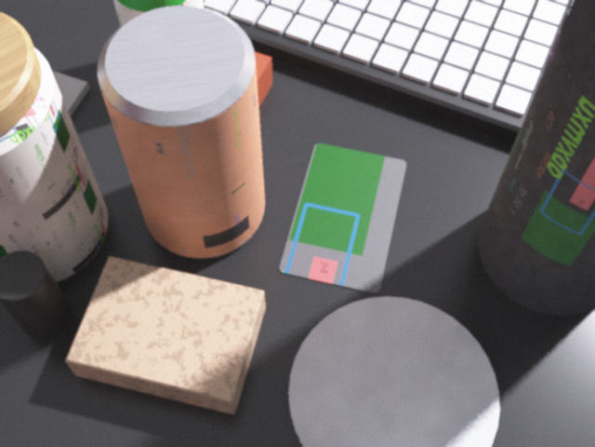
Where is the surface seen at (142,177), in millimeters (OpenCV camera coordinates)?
(-70, -21, 352)

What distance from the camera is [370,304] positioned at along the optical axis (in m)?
0.394

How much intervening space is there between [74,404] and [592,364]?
0.254m

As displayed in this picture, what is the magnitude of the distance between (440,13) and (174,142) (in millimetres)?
236

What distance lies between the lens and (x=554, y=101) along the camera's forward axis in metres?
0.295

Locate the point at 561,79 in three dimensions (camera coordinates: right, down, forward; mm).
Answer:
(98, -53, 286)

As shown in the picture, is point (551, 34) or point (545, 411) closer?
point (545, 411)

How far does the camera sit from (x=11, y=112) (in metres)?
0.300

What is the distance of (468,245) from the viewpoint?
41.6 centimetres

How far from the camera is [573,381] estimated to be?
0.378 m

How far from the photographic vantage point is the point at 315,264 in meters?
0.409

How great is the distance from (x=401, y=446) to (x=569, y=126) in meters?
0.164

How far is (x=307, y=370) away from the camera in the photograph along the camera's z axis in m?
0.376

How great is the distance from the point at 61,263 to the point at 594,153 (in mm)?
253

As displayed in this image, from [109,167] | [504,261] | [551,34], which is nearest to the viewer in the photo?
[504,261]

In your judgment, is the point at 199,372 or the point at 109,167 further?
the point at 109,167

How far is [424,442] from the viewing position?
359 mm
